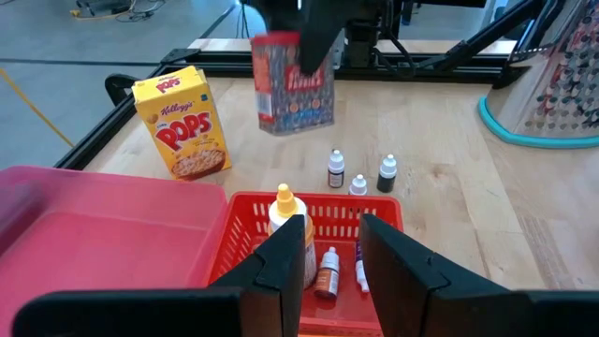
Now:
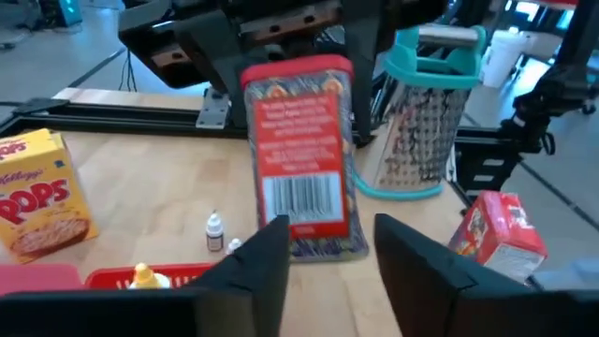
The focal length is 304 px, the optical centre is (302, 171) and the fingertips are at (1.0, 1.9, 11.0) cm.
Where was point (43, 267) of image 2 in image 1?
[198, 185]
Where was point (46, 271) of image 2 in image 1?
[200, 188]
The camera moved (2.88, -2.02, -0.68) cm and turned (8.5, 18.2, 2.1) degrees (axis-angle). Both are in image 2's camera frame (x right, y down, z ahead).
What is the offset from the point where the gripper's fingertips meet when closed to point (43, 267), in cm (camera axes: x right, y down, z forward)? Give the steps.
In image 1: (198, 185)
Lens distortion: small, but the shift is too small to rely on once the turn is undone
Depth by eye ≈ 23.7 cm
Right of the camera ≈ -20.4 cm
Down from the camera ≈ 7.5 cm
From the fingertips = (right, down, depth) - fingertips = (-20.4, 7.5, 23.7) - (1.0, 1.9, 11.0) = (-21.4, 5.6, 12.7) cm
Would closing now pinch that exact spot? no
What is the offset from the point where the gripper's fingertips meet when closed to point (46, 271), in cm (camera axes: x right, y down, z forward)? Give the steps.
In image 1: (200, 188)
Lens distortion: small, but the shift is too small to rely on once the turn is undone
Depth by eye ≈ 24.0 cm
Right of the camera ≈ -20.5 cm
Down from the camera ≈ 7.9 cm
From the fingertips = (right, down, depth) - fingertips = (-20.5, 7.9, 24.0) - (1.0, 1.9, 11.0) = (-21.5, 6.0, 13.0) cm
Would closing now pinch that exact spot? no
